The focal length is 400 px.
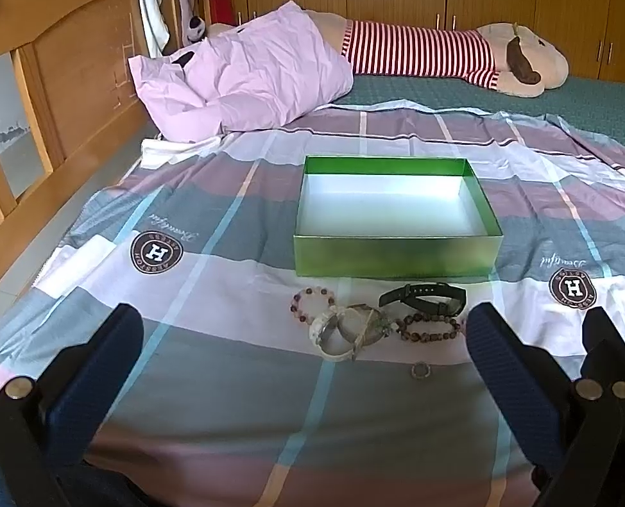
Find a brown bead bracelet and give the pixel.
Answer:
(428, 329)

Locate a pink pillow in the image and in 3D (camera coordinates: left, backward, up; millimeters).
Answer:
(239, 75), at (170, -840, 410)

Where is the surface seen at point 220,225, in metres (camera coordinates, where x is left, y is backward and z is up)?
(0.147, -0.620, 0.043)

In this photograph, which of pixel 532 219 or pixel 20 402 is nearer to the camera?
pixel 20 402

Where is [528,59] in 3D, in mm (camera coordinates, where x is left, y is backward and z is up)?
(-708, -1021, 595)

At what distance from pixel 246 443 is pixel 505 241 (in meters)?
0.470

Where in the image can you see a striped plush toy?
(432, 50)

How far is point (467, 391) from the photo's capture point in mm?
395

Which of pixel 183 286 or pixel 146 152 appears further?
pixel 146 152

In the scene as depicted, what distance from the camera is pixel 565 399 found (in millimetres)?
74

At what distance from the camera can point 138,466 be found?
12.96 inches

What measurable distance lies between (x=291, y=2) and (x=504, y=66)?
0.711 metres

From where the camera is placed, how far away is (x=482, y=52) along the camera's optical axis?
1086 millimetres

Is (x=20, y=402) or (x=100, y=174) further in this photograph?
(x=100, y=174)

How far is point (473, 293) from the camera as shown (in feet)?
1.639

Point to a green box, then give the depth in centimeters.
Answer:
(396, 255), 50.0 centimeters

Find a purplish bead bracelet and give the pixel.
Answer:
(313, 300)

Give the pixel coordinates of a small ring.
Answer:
[422,370]

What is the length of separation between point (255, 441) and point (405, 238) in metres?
0.294

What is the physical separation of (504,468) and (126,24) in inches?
40.56

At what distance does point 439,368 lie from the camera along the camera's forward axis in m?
0.421

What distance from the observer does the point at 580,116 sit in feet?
3.108

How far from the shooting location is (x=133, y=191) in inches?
25.86
